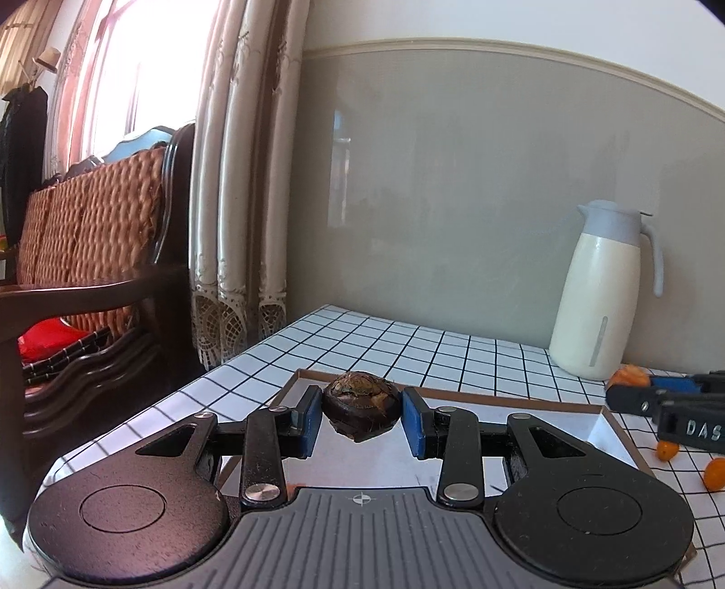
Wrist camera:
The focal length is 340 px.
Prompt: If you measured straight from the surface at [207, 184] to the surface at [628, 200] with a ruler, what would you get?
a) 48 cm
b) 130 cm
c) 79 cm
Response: c) 79 cm

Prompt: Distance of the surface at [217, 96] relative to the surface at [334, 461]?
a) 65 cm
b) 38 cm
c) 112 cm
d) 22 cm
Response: a) 65 cm

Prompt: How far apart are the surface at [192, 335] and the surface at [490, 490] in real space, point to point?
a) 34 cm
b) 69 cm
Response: b) 69 cm

